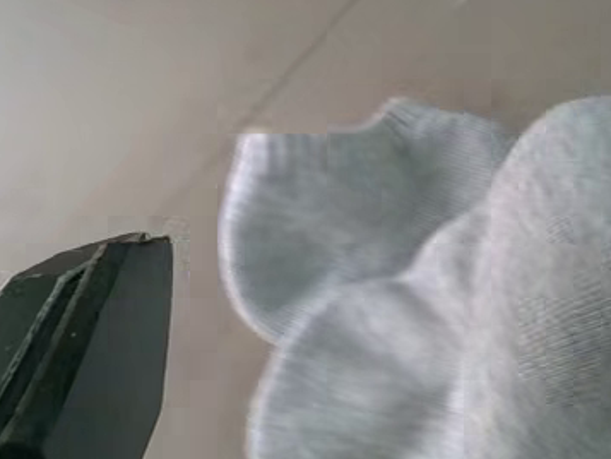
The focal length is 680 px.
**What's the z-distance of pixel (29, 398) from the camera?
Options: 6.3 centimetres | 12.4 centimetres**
6.3 centimetres

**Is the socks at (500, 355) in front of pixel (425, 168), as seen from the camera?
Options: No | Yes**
Yes

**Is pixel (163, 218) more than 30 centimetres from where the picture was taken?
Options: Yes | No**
No

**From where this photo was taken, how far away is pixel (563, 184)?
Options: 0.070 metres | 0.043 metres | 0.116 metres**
0.116 metres

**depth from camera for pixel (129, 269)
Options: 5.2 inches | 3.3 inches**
3.3 inches

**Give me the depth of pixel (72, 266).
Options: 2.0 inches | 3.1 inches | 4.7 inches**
3.1 inches

